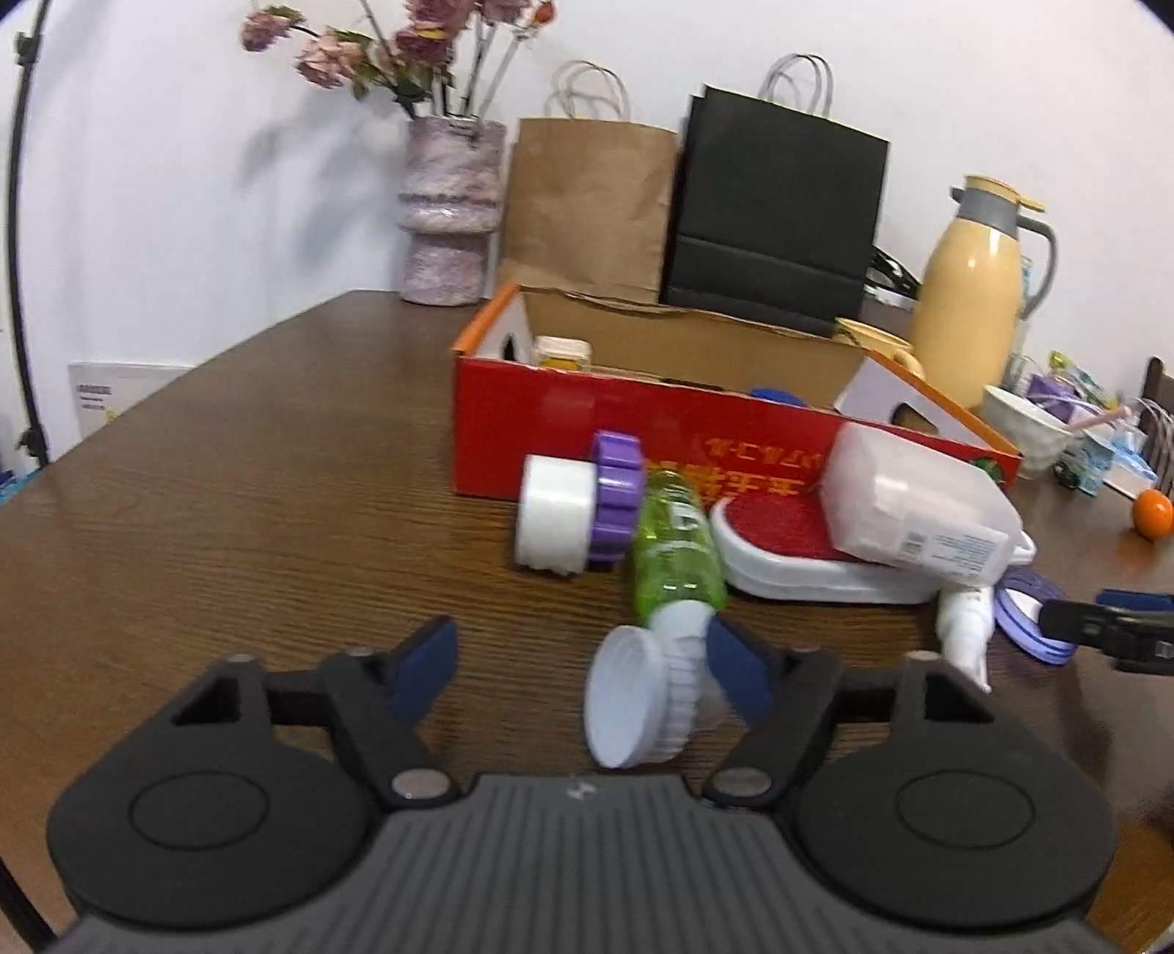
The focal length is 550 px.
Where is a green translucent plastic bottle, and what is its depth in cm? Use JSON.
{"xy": [679, 564], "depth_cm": 19.1}
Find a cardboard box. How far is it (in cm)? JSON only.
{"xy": [706, 428], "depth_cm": 24.4}
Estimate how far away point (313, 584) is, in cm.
19.6
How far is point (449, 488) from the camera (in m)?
0.274
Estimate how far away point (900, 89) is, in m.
0.544
